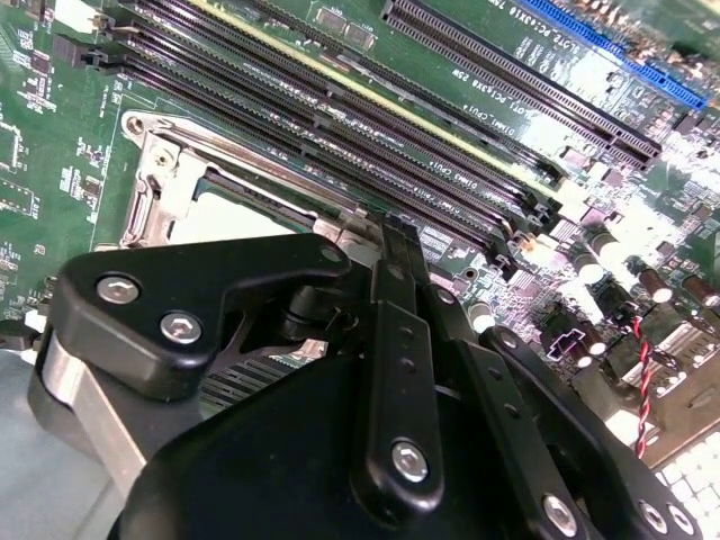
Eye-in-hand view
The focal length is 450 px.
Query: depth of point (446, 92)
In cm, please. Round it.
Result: 13 cm.
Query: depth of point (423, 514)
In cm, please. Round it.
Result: 6 cm.
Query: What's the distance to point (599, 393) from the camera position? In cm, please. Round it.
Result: 17 cm.
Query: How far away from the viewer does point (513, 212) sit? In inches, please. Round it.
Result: 6 in.
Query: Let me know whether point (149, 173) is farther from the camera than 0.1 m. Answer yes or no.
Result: Yes.
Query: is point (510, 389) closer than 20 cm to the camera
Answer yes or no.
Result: Yes.
